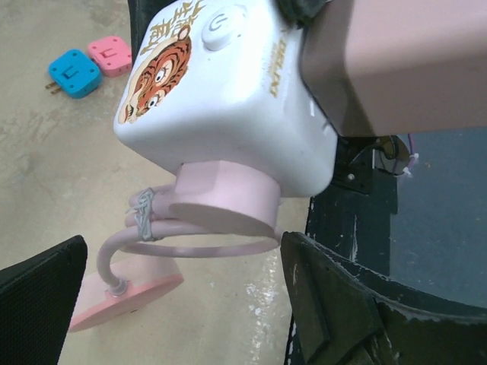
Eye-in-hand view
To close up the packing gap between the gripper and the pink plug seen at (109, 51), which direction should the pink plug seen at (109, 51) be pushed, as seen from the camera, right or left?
right
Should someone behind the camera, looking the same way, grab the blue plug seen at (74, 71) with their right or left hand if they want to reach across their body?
right
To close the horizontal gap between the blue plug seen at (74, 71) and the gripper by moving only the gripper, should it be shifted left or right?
left
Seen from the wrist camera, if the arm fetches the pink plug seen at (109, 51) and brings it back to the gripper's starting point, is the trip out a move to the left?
yes
